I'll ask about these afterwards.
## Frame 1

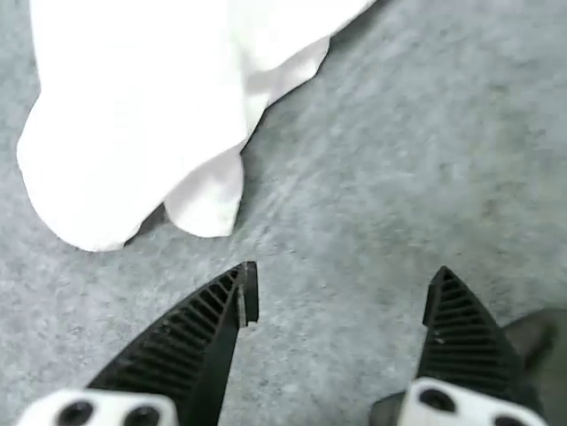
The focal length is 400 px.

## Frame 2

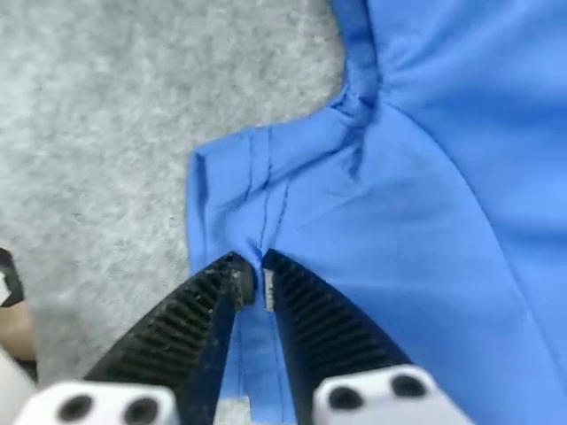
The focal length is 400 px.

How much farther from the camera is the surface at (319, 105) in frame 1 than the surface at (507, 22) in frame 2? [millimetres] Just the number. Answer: 94
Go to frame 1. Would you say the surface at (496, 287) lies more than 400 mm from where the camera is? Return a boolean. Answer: False
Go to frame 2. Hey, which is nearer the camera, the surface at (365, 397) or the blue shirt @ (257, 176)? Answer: surface at (365, 397)
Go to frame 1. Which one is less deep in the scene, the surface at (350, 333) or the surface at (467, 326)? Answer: surface at (467, 326)
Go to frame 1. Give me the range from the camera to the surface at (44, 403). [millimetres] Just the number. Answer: 72
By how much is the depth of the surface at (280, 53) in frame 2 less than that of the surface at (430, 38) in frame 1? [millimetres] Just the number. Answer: 80
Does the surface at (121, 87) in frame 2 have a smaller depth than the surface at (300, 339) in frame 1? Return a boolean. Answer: True
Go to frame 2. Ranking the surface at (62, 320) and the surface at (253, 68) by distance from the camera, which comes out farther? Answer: surface at (62, 320)
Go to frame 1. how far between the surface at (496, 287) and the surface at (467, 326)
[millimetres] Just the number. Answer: 126
